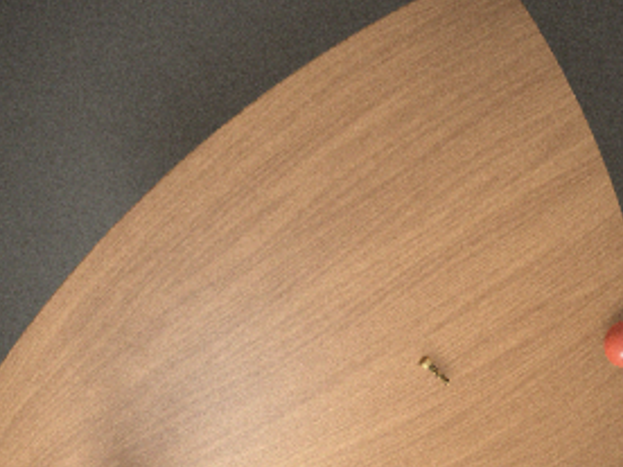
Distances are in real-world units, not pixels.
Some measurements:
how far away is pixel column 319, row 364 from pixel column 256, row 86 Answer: 92.2 centimetres
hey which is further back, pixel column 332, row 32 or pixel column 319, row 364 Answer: pixel column 332, row 32
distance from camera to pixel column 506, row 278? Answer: 30.8 centimetres
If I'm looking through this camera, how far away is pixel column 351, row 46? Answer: 27.3 centimetres
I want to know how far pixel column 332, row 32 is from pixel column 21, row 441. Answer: 114.6 centimetres
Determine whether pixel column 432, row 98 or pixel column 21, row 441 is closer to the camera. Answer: pixel column 432, row 98
